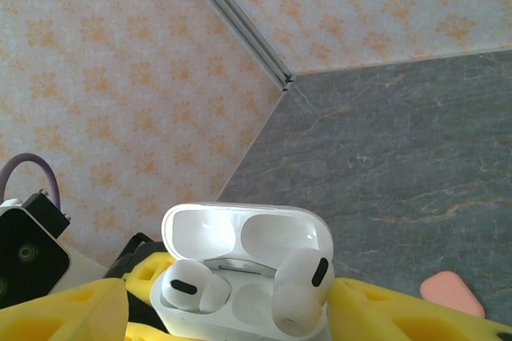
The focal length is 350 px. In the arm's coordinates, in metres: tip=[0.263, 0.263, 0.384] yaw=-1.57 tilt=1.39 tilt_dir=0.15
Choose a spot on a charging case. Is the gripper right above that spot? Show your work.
Charging case: pixel (240, 330)
Going straight down, the gripper lands at: (272, 322)
Error right in the image: about -0.010 m
Error up in the image: about 0.000 m
Image right, in the arm's axes = (cos(yaw), sin(yaw)) = (cos(-1.57), sin(-1.57)) = (0.001, -1.000)
Image up, in the arm's axes = (-sin(yaw), cos(yaw)) = (1.000, 0.001)
Move = error right * image right + error up * image up = -0.010 * (0.001, -1.000) + 0.000 * (1.000, 0.001) = (0.000, 0.010) m
Goal = tip + move = (0.263, 0.263) + (0.000, 0.010) = (0.263, 0.273) m
Length of the move = sqrt(0.000^2 + 0.010^2) = 0.010 m
Lined up (within 0.02 m)? 0.010 < 0.02, so yes
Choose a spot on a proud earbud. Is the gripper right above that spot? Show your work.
Proud earbud: pixel (299, 286)
Going straight down, the gripper lands at: (272, 322)
Error right in the image: about 0.015 m
Error up in the image: about 0.003 m
Image right, in the arm's axes = (cos(yaw), sin(yaw)) = (cos(-1.57), sin(-1.57)) = (0.001, -1.000)
Image up, in the arm's axes = (-sin(yaw), cos(yaw)) = (1.000, 0.001)
Move = error right * image right + error up * image up = 0.015 * (0.001, -1.000) + 0.003 * (1.000, 0.001) = (0.003, -0.015) m
Goal = tip + move = (0.263, 0.263) + (0.003, -0.015) = (0.266, 0.248) m
Length of the move = sqrt(0.003^2 + (-0.015)^2) = 0.015 m
Lined up (within 0.02 m)? 0.015 < 0.02, so yes
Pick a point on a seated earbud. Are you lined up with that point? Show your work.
Seated earbud: pixel (191, 288)
Going straight down, the gripper lands at: (272, 322)
Error right in the image: about -0.019 m
Error up in the image: about 0.011 m
Image right, in the arm's axes = (cos(yaw), sin(yaw)) = (cos(-1.57), sin(-1.57)) = (0.001, -1.000)
Image up, in the arm's axes = (-sin(yaw), cos(yaw)) = (1.000, 0.001)
Move = error right * image right + error up * image up = -0.019 * (0.001, -1.000) + 0.011 * (1.000, 0.001) = (0.011, 0.019) m
Goal = tip + move = (0.263, 0.263) + (0.011, 0.019) = (0.274, 0.282) m
Length of the move = sqrt(0.011^2 + 0.019^2) = 0.022 m
Lined up (within 0.02 m)? 0.022 >= 0.02, so no
